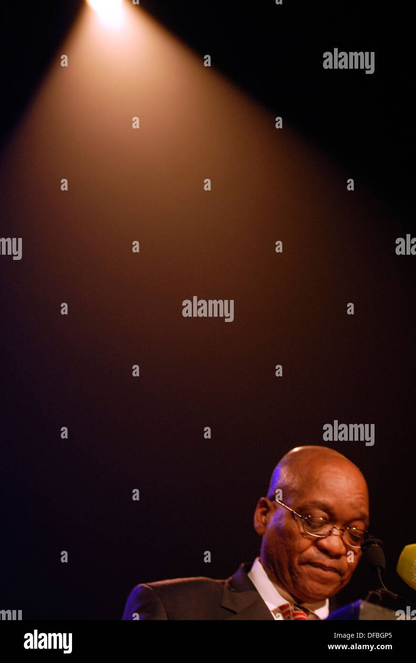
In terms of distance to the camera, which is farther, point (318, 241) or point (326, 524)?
point (318, 241)

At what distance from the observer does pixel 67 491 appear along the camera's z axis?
11.0 ft

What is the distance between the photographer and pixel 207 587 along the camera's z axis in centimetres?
292

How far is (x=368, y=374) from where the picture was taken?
3.38 meters

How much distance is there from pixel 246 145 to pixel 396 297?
117 cm

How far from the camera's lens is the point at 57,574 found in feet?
10.8

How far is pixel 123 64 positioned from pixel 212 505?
8.09 ft

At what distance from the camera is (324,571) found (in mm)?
2883

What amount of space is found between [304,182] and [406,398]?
1296 millimetres

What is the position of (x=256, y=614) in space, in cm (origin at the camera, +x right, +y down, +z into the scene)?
(22, 129, 288)

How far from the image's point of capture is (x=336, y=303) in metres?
3.42

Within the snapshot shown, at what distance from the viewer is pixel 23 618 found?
10.8 feet

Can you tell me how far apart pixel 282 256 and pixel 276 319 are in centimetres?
34

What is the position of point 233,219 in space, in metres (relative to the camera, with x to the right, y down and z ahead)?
(0.14, -0.61, 3.47)

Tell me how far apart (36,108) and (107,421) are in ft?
5.84

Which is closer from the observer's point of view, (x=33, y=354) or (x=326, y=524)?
(x=326, y=524)

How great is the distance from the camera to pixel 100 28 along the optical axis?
3533mm

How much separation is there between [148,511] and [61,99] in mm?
2298

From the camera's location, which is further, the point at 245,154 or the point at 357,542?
the point at 245,154

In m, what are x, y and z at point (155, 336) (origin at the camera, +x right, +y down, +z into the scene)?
(-0.28, 0.03, 3.41)

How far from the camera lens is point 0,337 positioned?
11.2 feet
